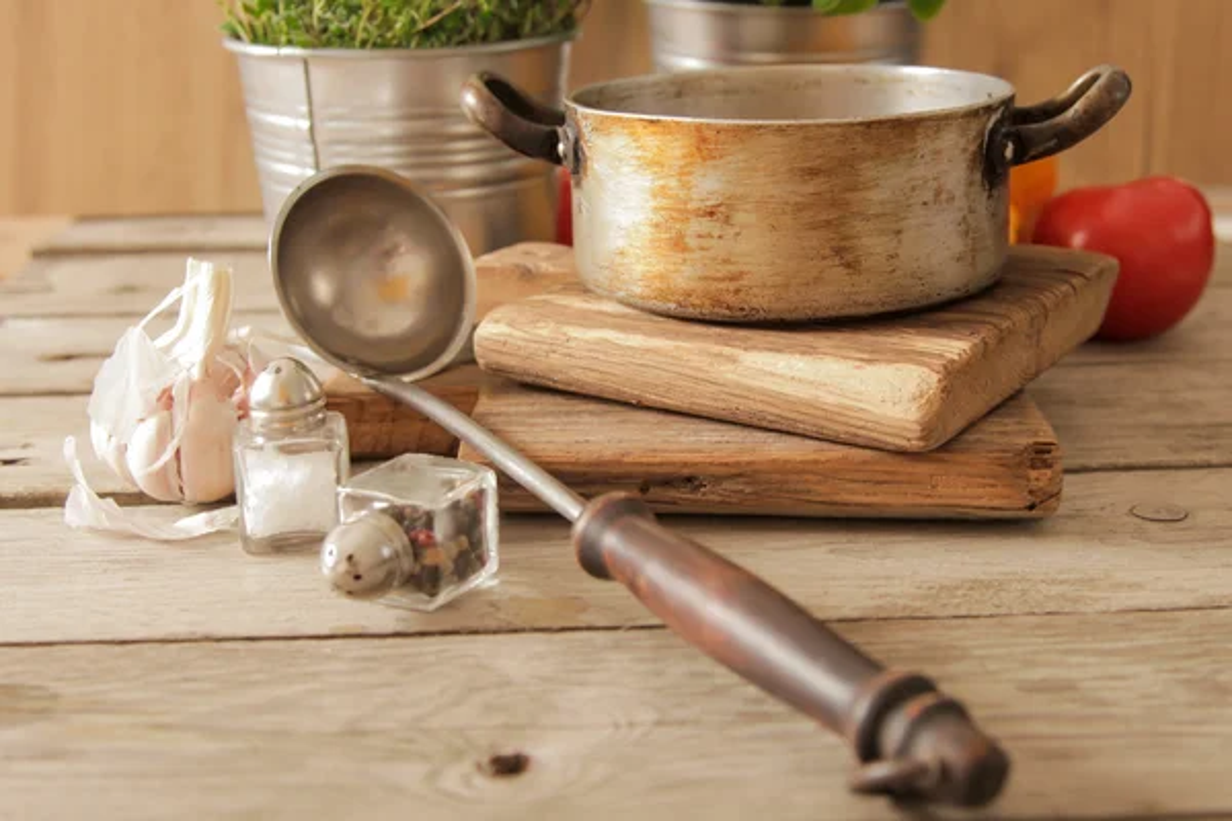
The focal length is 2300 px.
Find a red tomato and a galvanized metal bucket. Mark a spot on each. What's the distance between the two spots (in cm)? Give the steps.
Red tomato: at (1140, 247), depth ≈ 94.0 cm
Galvanized metal bucket: at (405, 126), depth ≈ 92.8 cm
Gap in the image plane ≈ 30.4 cm
Depth gap = 94.0 - 92.8 = 1.2 cm
Distance = sqrt(gap in the image plane^2 + depth gap^2) = sqrt(30.4^2 + 1.2^2) = 30.4 cm
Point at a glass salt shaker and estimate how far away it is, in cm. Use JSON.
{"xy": [288, 460], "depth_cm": 73.7}
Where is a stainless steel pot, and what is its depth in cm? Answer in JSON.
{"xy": [795, 183], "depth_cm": 75.5}
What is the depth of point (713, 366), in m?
0.768
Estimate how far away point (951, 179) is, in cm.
77.0
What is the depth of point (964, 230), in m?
0.783
